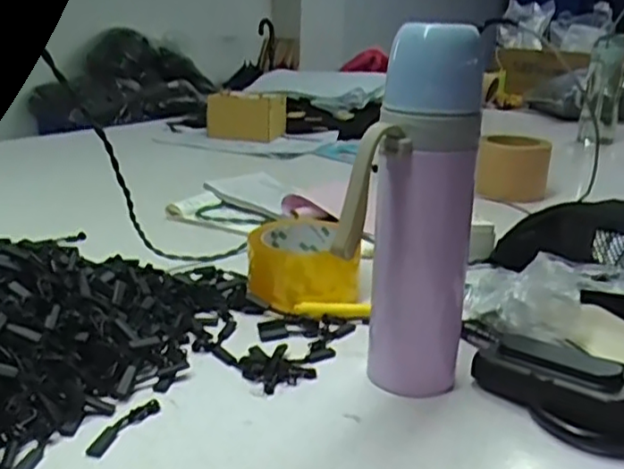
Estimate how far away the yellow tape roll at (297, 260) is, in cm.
60.4
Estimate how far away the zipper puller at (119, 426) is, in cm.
41.4
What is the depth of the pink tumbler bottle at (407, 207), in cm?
42.3
